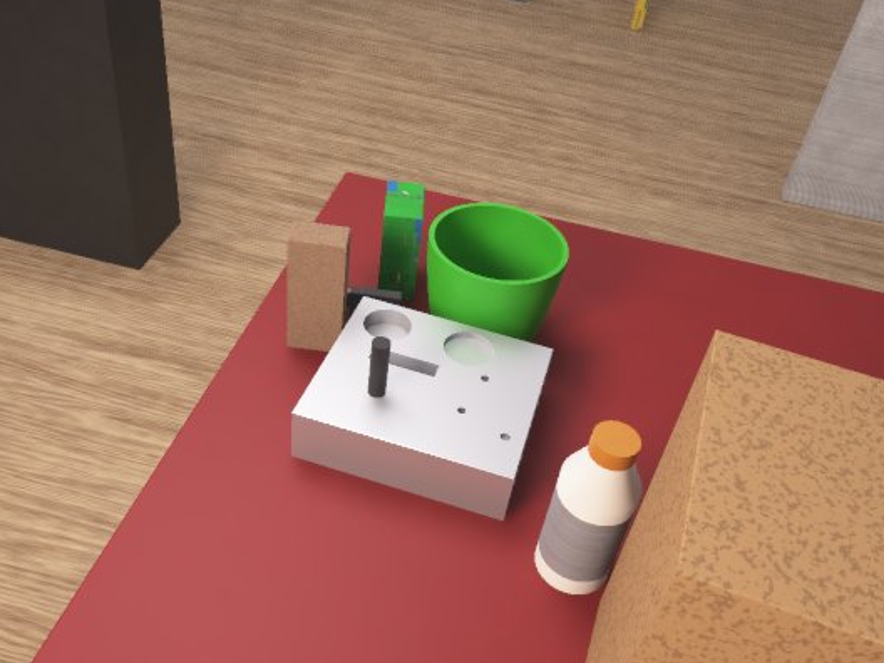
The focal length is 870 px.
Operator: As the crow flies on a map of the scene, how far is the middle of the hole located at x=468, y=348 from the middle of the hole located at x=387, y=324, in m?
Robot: ~0.069 meters
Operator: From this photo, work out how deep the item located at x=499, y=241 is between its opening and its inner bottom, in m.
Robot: ~0.087 meters
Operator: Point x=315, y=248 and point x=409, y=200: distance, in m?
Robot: ~0.132 meters
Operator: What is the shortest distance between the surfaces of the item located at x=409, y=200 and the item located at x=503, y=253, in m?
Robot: ~0.009 meters
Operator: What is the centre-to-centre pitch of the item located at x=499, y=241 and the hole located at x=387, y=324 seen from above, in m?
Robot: ~0.114 meters
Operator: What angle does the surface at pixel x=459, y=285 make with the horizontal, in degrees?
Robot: ~87 degrees
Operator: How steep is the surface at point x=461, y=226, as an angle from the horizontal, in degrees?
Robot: ~86 degrees
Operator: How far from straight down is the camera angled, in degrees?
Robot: ~50 degrees
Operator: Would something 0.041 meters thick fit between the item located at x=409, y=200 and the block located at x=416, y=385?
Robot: yes
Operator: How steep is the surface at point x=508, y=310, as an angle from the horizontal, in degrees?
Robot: ~84 degrees
